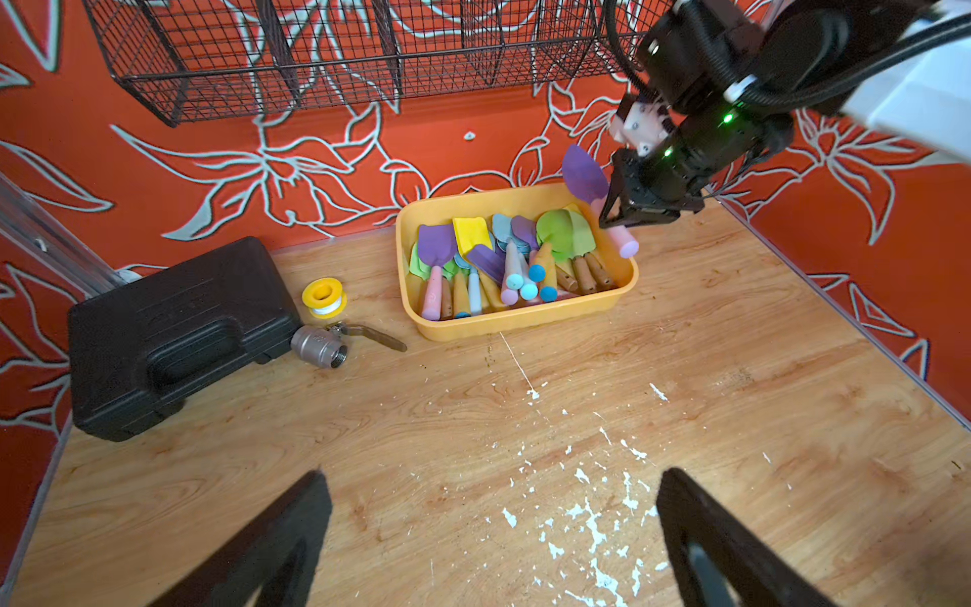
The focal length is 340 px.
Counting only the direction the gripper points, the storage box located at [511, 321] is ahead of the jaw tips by 0.352 m.
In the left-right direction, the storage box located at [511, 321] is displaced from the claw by 0.029 m to the right.
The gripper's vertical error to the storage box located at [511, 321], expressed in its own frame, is 0.164 m down.
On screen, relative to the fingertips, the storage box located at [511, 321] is higher.
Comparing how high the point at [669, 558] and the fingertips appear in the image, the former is lower.
